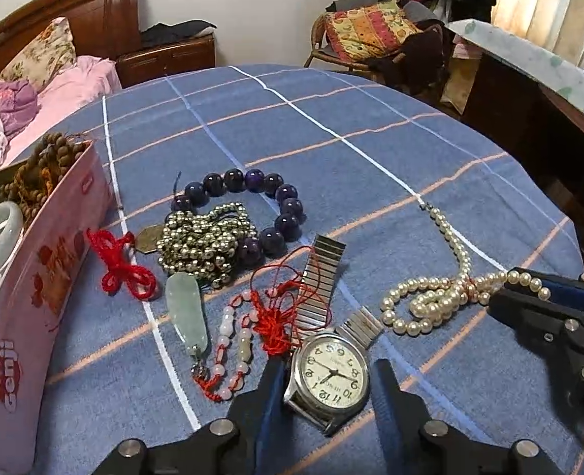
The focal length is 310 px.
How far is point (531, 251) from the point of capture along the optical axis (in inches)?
6.47

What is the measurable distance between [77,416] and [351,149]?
0.253m

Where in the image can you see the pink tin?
[33, 323]

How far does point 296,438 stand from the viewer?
10.0 cm

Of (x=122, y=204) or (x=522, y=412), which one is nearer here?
(x=522, y=412)

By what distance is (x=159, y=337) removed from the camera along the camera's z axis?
0.430 feet

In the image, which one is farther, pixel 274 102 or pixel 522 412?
pixel 274 102

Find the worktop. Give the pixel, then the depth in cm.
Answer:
[374,150], 24.6 cm

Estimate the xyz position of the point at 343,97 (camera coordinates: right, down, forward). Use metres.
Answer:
(0.053, -0.158, 0.322)

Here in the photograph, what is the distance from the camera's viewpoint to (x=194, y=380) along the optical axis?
117mm

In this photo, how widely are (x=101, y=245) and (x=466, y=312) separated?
20.0cm

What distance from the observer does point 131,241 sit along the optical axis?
0.170m

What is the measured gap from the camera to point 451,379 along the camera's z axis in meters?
0.114

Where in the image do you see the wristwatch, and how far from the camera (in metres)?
(330, 380), 0.108 metres

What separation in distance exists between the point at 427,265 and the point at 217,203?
0.134 m

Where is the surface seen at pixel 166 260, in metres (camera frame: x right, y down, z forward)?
(-0.065, 0.010, 0.153)

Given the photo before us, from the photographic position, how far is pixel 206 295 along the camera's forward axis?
14.9 cm

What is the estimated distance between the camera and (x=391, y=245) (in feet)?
0.571

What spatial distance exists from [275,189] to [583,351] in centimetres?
18.8

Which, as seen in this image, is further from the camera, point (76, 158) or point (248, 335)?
point (76, 158)
